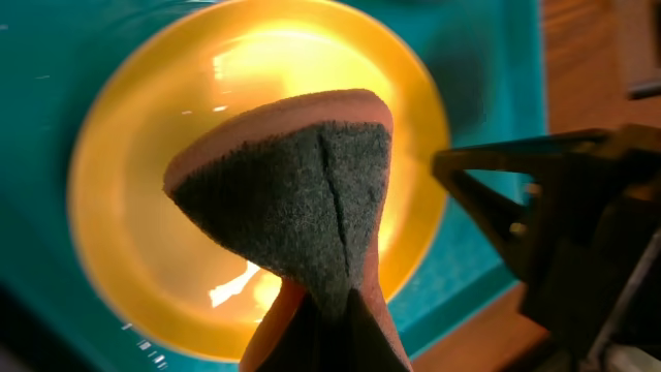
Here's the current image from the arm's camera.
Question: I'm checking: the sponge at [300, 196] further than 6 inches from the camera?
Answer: No

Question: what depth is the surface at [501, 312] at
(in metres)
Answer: I'd estimate 0.304 metres.

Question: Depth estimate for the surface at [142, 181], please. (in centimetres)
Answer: Somewhere near 15.1 centimetres.

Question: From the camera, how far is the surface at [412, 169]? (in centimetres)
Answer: The depth is 20.2 centimetres.

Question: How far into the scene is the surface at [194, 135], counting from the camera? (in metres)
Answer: It's about 0.154 metres away.

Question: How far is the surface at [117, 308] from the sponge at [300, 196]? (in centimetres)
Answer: I get 13.9 centimetres.

